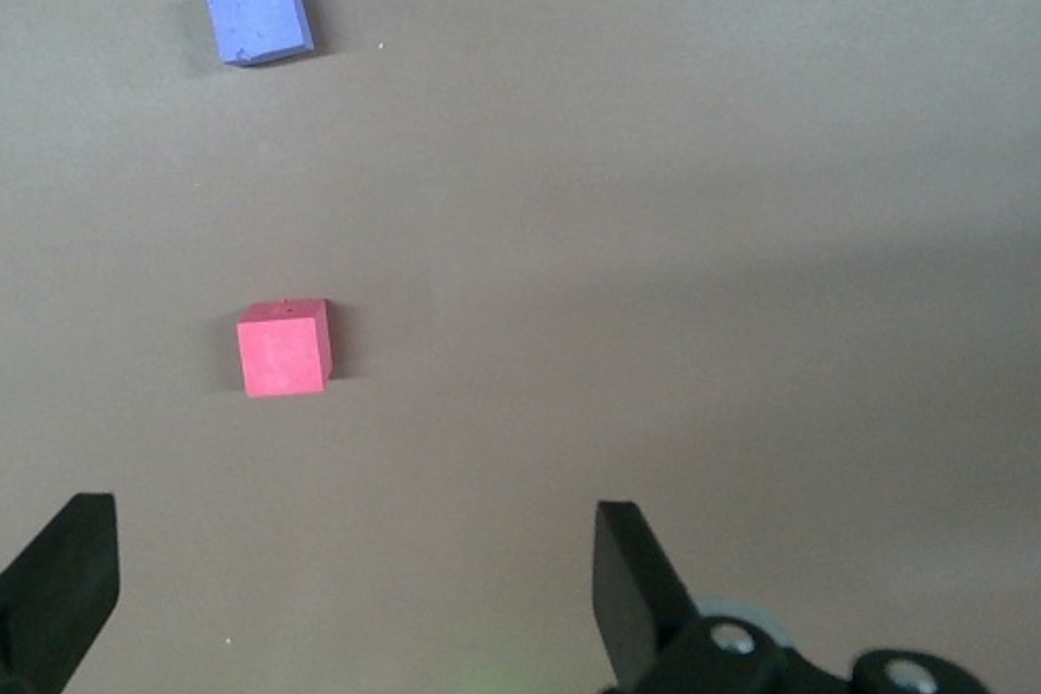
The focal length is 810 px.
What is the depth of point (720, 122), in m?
0.638
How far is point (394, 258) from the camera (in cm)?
66.1
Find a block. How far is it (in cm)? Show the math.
Position in the image: (260, 21)
Edges: (214, 26), (302, 4)
Apparent span = √((302 − 214)² + (26 − 4)²) = 91 px
Real span ≈ 6.4 cm
Distance from the camera = focal length × real span ÷ apparent span = 810 × 6.4 ÷ 91 = 57.0 cm
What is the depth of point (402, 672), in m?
0.723
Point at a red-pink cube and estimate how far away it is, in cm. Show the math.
Position in the image: (283, 335)
Edges: (279, 301), (290, 394)
Apparent span = √((290 − 279)² + (394 − 301)²) = 94 px
Real span ≈ 7.4 cm
Distance from the camera = focal length × real span ÷ apparent span = 810 × 7.4 ÷ 94 = 63.8 cm
